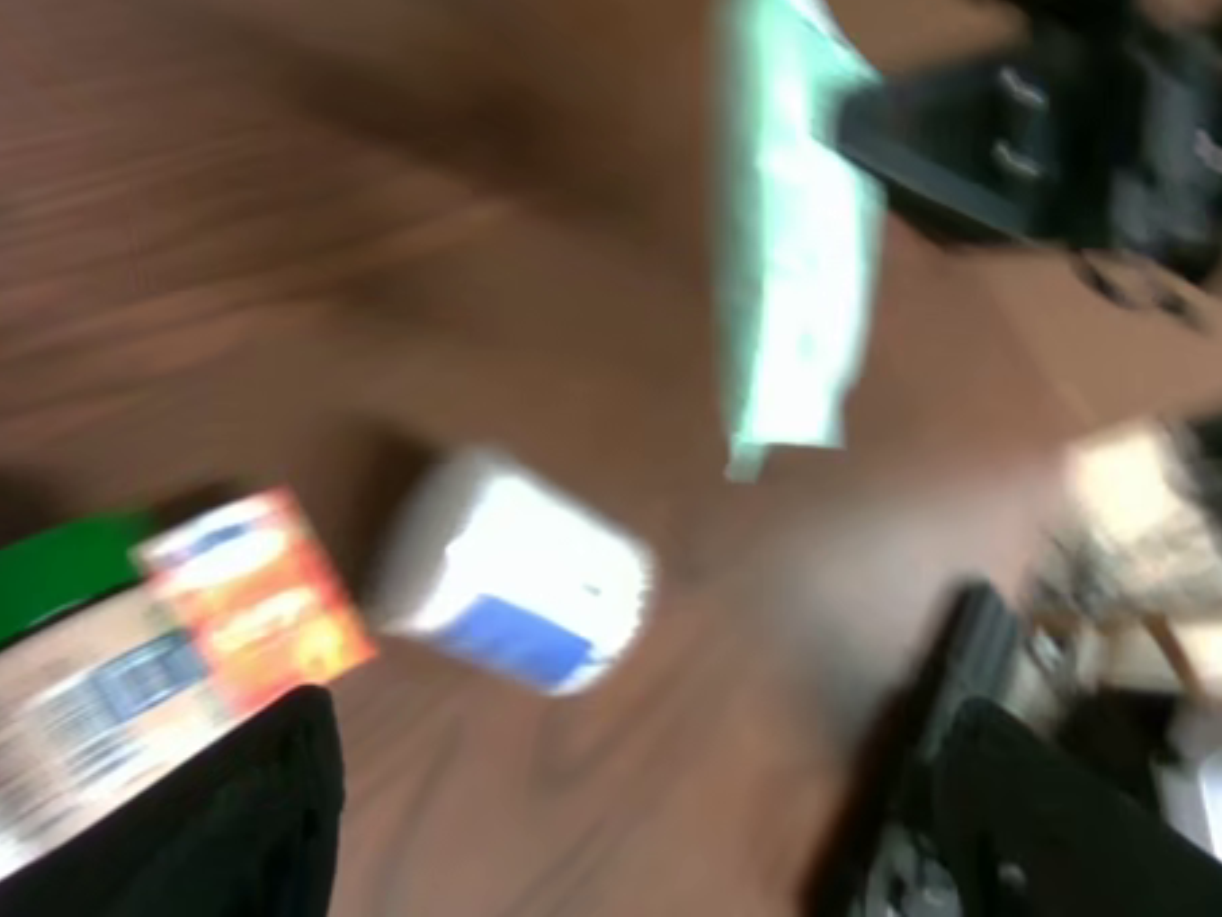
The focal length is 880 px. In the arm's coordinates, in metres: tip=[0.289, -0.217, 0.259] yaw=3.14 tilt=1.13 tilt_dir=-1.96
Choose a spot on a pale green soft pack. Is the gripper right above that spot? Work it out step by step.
Pale green soft pack: at (802, 206)
Spot straight below the gripper: (115, 867)
Gap right in the picture ≈ 0.084 m
Gap up in the picture ≈ 0.160 m
Picture right, in the arm's axes = (cos(yaw), sin(yaw)) = (cos(3.14), sin(3.14)) = (-1.000, 0.002)
Picture up, in the arm's axes = (-sin(yaw), cos(yaw)) = (-0.002, -1.000)
Move = gap right × picture right + gap up × picture up = 0.084 × (-1.000, 0.002) + 0.160 × (-0.002, -1.000) = (-0.084, -0.160) m
Target = tip + move = (0.289, -0.217) + (-0.084, -0.160) = (0.205, -0.377) m
Distance to move = √((-0.084)² + (-0.160)²) = 0.181 m
Lined up (within 0.02 m)? 0.181 ≥ 0.02, so no
